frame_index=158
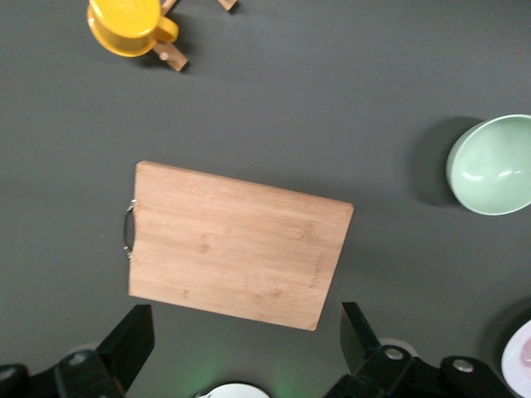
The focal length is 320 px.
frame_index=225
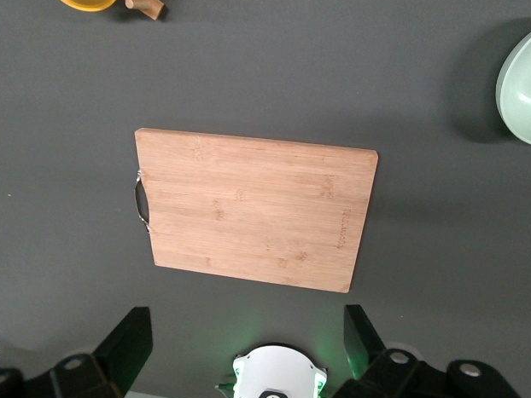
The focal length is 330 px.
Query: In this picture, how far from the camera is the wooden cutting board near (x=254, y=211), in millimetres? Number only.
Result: 488
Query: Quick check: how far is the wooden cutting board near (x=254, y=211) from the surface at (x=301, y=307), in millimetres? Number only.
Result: 209
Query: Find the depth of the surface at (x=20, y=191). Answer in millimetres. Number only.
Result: 561
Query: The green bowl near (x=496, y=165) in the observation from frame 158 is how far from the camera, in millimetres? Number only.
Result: 462
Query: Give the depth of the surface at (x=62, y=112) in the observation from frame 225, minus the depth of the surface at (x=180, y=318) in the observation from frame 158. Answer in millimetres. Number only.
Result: -100
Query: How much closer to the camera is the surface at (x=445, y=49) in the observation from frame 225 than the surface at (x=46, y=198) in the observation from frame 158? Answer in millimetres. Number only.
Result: 149
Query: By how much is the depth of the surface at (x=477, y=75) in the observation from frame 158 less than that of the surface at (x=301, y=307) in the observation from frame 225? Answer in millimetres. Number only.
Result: 146
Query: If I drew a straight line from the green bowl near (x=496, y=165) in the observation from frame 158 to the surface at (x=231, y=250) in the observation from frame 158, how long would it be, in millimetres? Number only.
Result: 415
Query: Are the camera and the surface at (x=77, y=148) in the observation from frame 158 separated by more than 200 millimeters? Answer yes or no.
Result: Yes.
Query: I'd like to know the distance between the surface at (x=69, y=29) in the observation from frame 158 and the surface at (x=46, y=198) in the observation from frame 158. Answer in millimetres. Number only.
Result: 256
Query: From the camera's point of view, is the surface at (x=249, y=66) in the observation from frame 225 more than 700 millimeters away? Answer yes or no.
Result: No.
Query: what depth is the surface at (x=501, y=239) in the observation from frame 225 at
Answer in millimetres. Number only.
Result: 458
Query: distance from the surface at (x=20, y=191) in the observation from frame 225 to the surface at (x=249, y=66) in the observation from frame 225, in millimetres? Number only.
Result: 449
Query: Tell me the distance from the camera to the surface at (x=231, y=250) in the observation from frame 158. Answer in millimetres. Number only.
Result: 517
